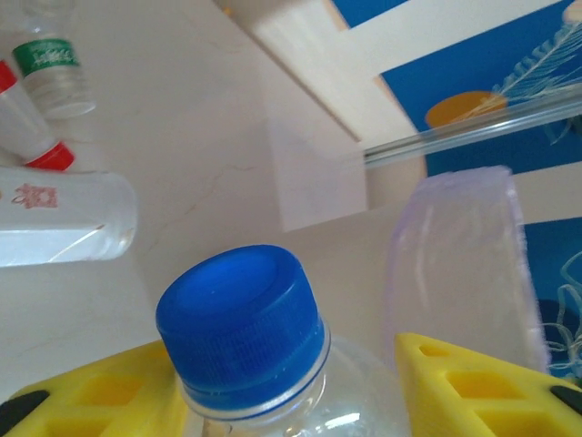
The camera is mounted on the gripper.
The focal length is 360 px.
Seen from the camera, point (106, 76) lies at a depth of 34.0 centimetres.
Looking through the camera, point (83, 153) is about 30.8 centimetres away.
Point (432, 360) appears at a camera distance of 7.4 centimetres.
